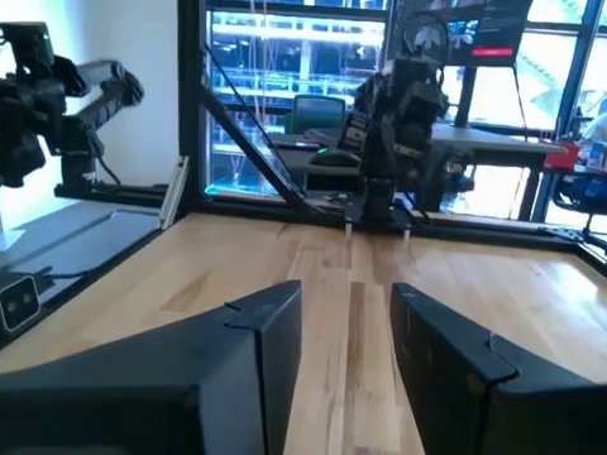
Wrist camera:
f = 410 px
1. Camera distance of point (411, 221)? No need to be exact. Use a full sentence.
In this image, the depth of point (411, 221) is roughly 771 mm.
2. Need depth of point (579, 254) from the camera. No need to be exact. Tell me briefly.
The z-distance from the camera to point (579, 254) is 725 mm.
3. Point (385, 335) closer than point (257, 346)?
no
4. Point (10, 230) — depth? No need to be exact. Tell me briefly.
The camera is separated from point (10, 230) by 2769 mm.
